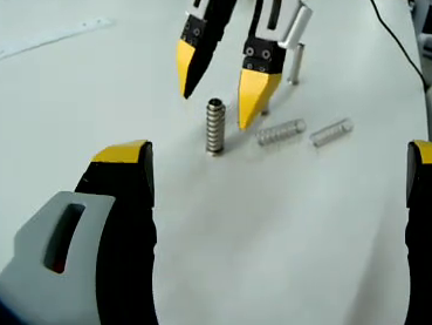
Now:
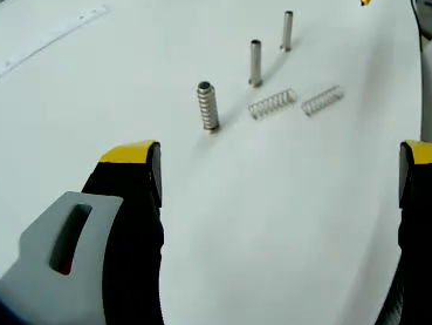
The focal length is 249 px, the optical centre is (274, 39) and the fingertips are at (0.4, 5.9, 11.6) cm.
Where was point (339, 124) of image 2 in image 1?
[345, 156]
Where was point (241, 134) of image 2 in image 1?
[246, 160]
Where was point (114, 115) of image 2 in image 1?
[109, 123]
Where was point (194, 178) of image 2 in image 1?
[195, 199]
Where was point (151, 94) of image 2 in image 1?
[151, 109]
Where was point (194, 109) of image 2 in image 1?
[201, 127]
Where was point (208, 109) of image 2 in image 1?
[216, 129]
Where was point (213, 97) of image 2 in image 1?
[223, 117]
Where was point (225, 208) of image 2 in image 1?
[227, 232]
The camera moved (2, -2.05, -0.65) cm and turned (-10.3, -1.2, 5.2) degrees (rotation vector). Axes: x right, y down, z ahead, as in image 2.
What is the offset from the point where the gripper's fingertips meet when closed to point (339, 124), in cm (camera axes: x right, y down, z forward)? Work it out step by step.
Match in image 1: (345, 156)
Lens distortion: too large to triangulate
Estimated depth ≈ 24.5 cm
Right of the camera ≈ 6.8 cm
Down from the camera ≈ 9.0 cm
From the fingertips = (right, down, depth) − fingertips = (6.8, 9.0, 24.5) − (0.4, 5.9, 11.6) = (6.4, 3.1, 12.9) cm
Between the fingers? no
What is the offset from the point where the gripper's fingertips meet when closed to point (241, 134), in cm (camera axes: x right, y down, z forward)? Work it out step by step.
Match in image 1: (246, 160)
Lens distortion: too large to triangulate
Estimated depth ≈ 22.8 cm
Right of the camera ≈ -3.2 cm
Down from the camera ≈ 9.3 cm
From the fingertips = (right, down, depth) − fingertips = (-3.2, 9.3, 22.8) − (0.4, 5.9, 11.6) = (-3.6, 3.4, 11.2) cm
Between the fingers? no
